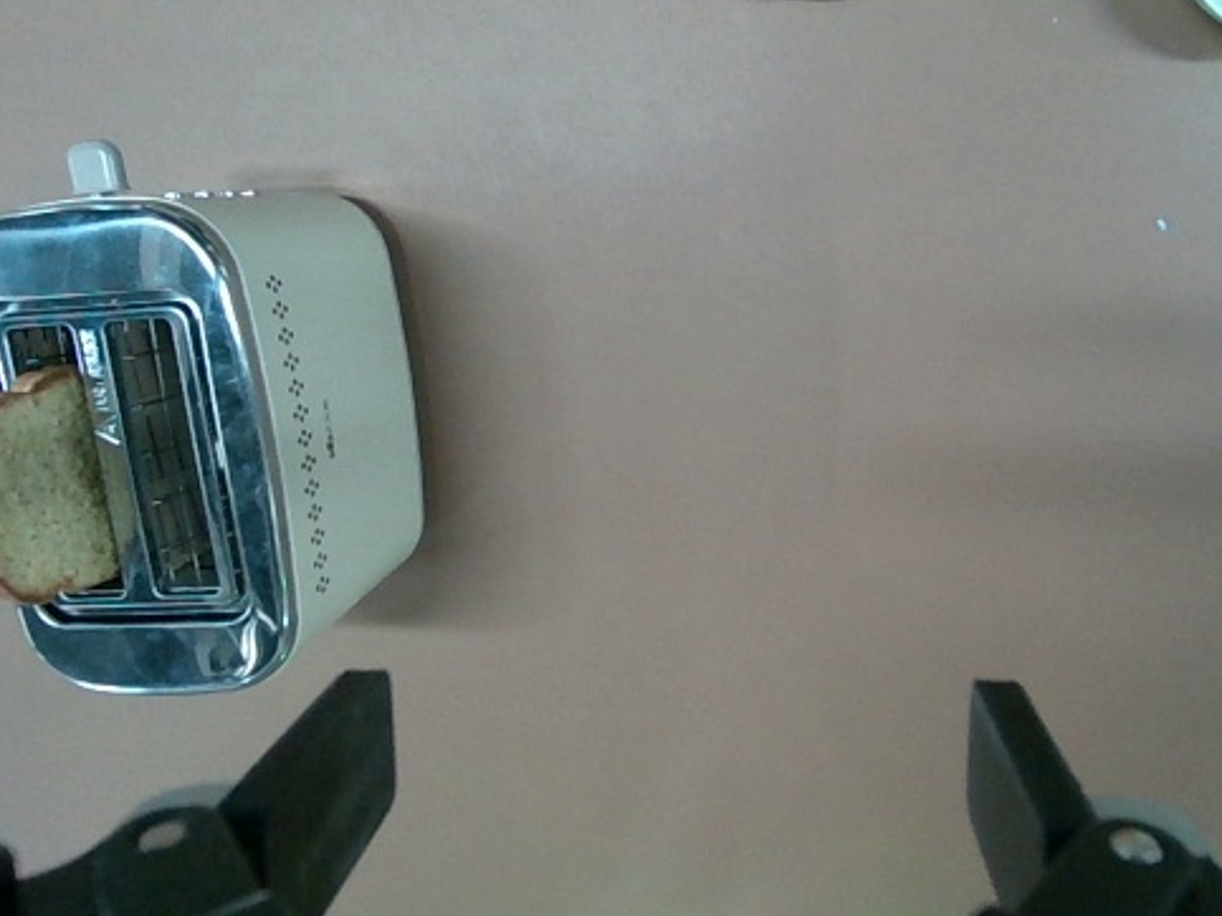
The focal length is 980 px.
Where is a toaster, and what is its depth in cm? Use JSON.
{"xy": [226, 325], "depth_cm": 45.7}
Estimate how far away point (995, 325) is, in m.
0.59
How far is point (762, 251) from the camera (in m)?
0.60
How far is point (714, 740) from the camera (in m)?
0.67
